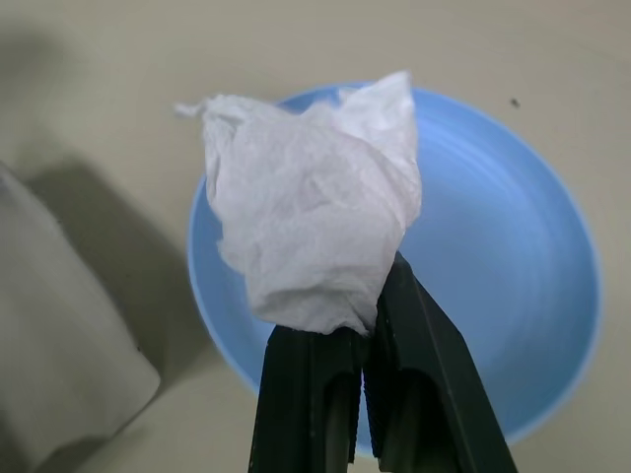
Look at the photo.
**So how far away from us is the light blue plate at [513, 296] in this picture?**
19.2 centimetres

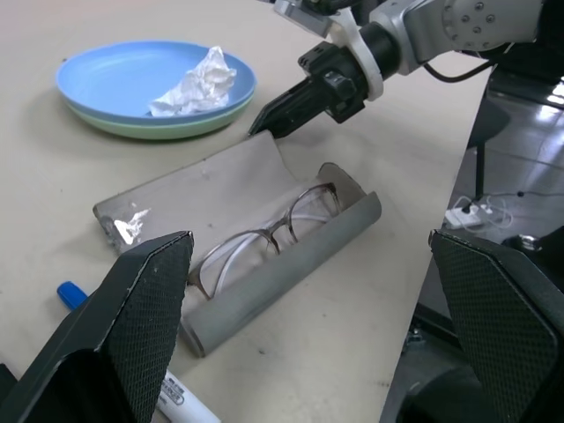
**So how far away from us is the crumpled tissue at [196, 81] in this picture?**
31.4 centimetres

